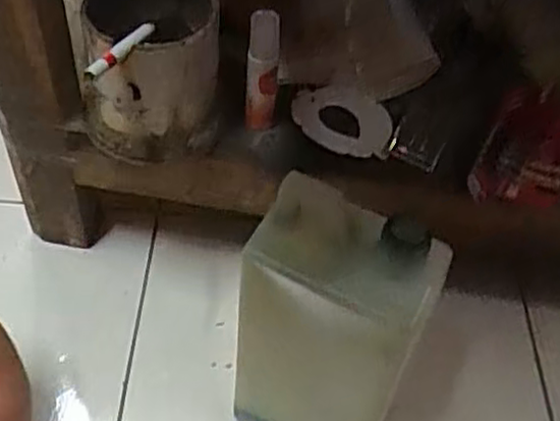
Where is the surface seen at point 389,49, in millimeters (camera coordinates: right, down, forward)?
(79, -117, 523)

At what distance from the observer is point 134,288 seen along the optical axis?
0.558 metres

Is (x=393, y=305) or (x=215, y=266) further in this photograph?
(x=215, y=266)

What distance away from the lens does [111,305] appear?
0.557 meters

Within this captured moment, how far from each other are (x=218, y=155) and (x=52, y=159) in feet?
0.402

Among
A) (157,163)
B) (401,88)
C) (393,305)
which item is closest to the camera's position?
(393,305)

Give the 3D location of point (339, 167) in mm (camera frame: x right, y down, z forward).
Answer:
(40, -29, 486)

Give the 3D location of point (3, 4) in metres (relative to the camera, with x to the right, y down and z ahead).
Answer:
(-0.165, -0.123, 0.417)

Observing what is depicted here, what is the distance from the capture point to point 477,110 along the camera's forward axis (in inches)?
19.92

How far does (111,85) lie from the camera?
418mm

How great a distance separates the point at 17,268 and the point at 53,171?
117 mm

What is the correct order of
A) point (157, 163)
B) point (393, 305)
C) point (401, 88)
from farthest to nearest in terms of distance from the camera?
point (401, 88), point (157, 163), point (393, 305)

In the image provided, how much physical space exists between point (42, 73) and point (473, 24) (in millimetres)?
325

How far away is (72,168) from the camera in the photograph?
19.99 inches

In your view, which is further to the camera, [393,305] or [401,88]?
[401,88]

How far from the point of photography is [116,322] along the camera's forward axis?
1.812 feet

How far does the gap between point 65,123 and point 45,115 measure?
1.5 centimetres

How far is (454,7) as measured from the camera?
1.839 feet

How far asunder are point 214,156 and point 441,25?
0.651 feet

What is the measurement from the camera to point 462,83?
0.520 meters

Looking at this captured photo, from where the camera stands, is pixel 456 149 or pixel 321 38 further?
pixel 321 38

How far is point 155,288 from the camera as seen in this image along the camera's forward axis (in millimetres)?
558

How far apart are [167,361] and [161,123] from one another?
7.74 inches
